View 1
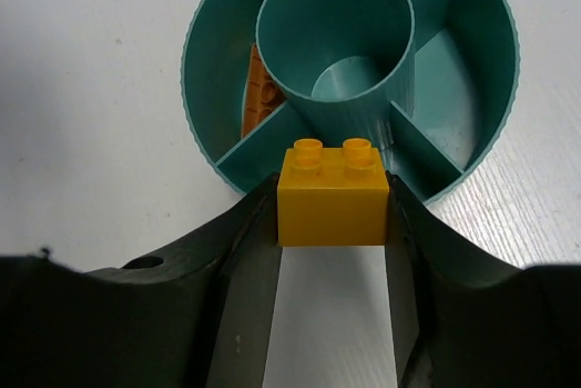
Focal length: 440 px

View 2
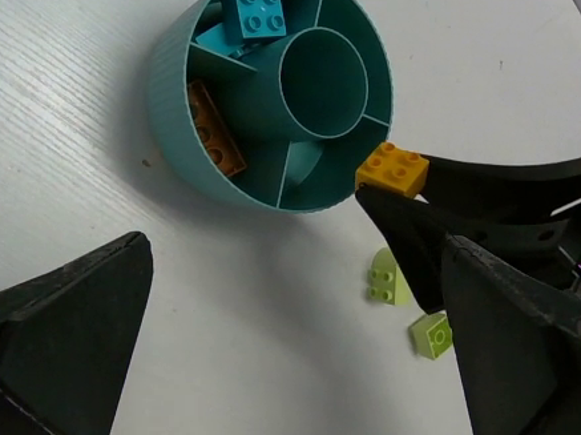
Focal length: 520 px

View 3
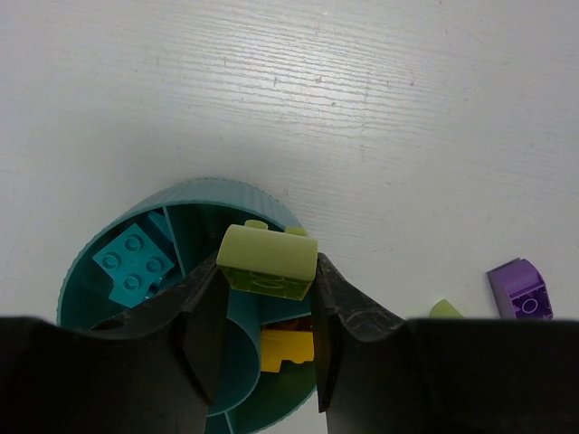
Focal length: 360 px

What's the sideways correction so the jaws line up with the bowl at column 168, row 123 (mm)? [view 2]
left 80
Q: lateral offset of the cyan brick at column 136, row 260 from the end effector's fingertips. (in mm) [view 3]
left 74
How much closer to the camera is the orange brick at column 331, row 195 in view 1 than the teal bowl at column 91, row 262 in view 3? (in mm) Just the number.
71
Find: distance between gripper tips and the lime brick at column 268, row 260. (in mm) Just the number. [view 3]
23
